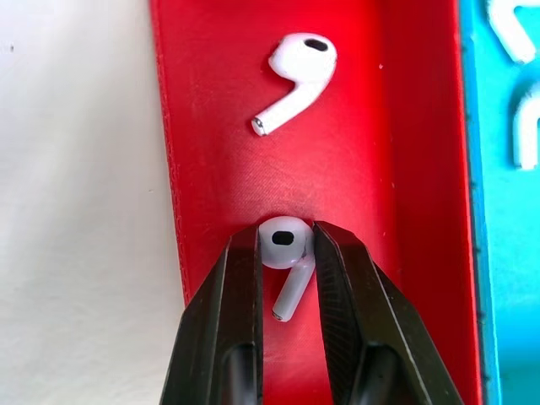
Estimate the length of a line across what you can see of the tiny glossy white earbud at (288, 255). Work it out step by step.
True size ≈ 3.0 cm
Edges: (284, 216), (295, 308)
Size in the image = √((295 − 284)² + (308 − 216)²) = 93 px
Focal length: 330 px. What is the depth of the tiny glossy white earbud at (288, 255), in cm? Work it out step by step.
Distance from the camera = focal length × true size / size in the image = 330 × 3.0 / 93 = 10.6 cm
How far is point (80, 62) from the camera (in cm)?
10.4
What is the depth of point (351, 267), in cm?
7.0
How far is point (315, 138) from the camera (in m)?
0.109
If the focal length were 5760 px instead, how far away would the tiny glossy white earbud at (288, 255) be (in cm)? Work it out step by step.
Distance from the camera = focal length × true size / size in the image = 5760 × 3.0 / 93 = 185.8 cm
